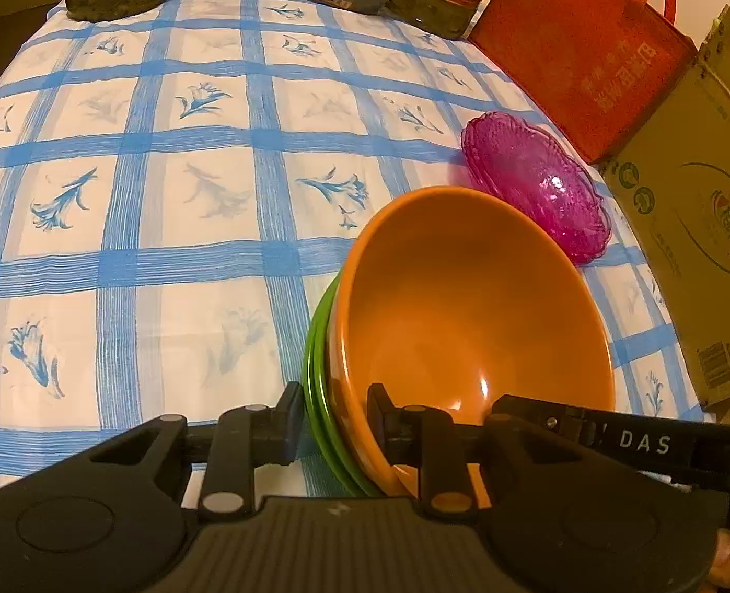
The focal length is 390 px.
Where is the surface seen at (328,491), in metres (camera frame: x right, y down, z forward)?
(-0.020, 0.114, 0.206)

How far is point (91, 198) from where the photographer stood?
0.228 metres

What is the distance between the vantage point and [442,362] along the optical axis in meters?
0.201

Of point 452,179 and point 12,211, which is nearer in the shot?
point 12,211

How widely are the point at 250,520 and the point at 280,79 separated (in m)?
0.403

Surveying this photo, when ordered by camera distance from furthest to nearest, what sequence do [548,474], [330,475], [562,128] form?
[562,128] → [330,475] → [548,474]

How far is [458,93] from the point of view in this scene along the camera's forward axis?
0.462 meters

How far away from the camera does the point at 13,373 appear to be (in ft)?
0.528

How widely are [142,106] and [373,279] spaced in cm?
28.2

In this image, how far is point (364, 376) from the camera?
17.7 centimetres

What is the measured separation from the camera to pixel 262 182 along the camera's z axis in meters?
0.284

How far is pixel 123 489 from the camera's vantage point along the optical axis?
0.054 meters

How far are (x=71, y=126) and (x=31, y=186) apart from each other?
73 millimetres

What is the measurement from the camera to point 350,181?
315mm

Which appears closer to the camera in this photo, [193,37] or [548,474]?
[548,474]

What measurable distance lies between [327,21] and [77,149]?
39.3 centimetres

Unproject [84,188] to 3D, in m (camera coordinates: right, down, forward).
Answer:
(-0.209, -0.082, 0.229)

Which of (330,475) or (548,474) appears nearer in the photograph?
(548,474)

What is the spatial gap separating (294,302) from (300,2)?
503 millimetres

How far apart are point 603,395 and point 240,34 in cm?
49.9

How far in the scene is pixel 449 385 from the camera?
7.81 inches

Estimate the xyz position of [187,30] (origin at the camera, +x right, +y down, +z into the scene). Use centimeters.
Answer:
(-20.8, -32.5, 35.3)

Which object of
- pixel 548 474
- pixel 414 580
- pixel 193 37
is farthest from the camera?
pixel 193 37
